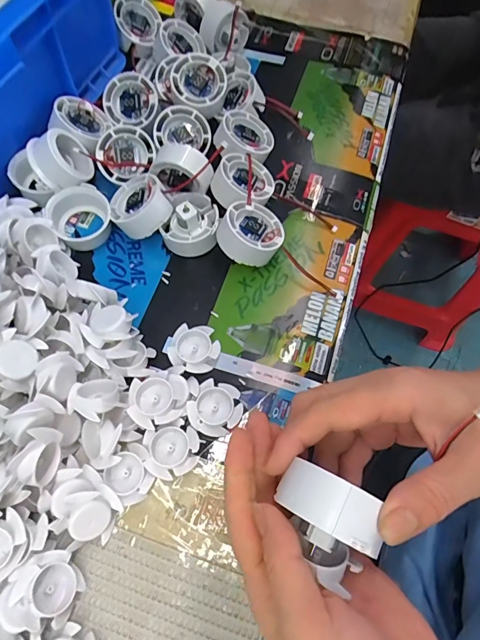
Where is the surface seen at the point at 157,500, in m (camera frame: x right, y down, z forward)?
(-0.058, 0.128, 0.291)

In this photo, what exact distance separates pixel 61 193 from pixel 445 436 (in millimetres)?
346

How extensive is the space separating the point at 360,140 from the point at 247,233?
18.9cm

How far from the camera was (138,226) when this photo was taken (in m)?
0.35

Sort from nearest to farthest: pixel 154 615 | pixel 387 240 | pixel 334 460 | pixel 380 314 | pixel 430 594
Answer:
pixel 334 460, pixel 154 615, pixel 430 594, pixel 387 240, pixel 380 314

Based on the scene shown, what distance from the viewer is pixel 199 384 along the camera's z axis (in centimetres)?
31.7

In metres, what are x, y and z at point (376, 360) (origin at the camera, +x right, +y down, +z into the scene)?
(0.365, 0.107, 1.092)

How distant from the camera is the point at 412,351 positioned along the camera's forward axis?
110.9 centimetres

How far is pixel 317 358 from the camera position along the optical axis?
1.094ft

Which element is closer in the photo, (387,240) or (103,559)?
(103,559)

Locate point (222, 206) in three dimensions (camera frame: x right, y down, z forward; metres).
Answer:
(-0.016, -0.103, 0.371)

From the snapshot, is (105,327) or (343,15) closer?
(105,327)

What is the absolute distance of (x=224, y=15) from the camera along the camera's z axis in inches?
17.45

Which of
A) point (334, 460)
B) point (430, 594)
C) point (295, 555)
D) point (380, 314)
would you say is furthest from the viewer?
point (380, 314)

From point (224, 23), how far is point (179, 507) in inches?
19.00

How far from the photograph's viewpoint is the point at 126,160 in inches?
14.85

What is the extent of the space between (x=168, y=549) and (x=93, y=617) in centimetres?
5.9

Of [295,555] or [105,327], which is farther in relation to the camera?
[105,327]

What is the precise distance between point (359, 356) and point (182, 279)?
2.702 feet

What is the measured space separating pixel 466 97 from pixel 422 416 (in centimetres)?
68.1

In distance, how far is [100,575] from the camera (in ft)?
0.89

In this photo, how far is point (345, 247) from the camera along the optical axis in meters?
0.38

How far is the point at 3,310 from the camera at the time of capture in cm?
29.0
